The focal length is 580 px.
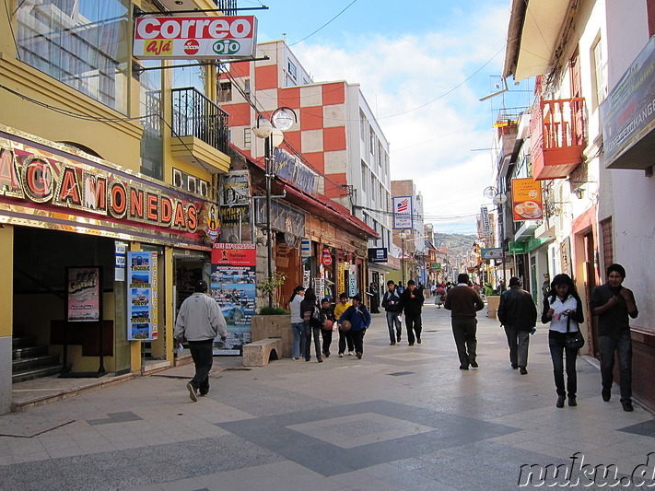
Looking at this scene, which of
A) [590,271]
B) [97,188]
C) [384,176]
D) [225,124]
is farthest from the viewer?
[384,176]

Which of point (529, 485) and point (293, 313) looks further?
point (293, 313)

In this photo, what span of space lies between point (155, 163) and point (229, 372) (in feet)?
14.9

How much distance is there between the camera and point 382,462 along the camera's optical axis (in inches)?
205

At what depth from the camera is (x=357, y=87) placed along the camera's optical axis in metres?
34.2

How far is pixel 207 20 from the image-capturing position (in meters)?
10.5

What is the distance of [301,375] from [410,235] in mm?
48779

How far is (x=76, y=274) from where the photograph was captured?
10.5 m

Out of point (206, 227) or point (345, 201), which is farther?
point (345, 201)

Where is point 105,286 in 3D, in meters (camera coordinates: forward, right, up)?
(10.63, -4.11, -0.77)

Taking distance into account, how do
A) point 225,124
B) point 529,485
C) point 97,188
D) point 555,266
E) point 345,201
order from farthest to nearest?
point 345,201 > point 555,266 > point 225,124 > point 97,188 > point 529,485

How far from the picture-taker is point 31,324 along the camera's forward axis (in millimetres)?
10974

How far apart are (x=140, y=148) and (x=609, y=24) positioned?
8.38 metres

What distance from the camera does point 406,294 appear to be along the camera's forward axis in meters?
14.9

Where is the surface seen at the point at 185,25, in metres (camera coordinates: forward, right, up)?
(10.62, -2.62, 4.06)

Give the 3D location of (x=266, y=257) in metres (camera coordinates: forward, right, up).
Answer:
(16.17, -1.71, -0.34)

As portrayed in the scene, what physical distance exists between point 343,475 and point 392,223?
4144 centimetres

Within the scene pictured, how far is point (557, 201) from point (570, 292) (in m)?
8.75

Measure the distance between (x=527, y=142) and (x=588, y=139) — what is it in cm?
1426

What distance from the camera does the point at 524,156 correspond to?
25.0 metres

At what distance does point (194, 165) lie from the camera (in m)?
13.3

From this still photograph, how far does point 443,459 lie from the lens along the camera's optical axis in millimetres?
5272

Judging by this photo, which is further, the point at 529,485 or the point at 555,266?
the point at 555,266
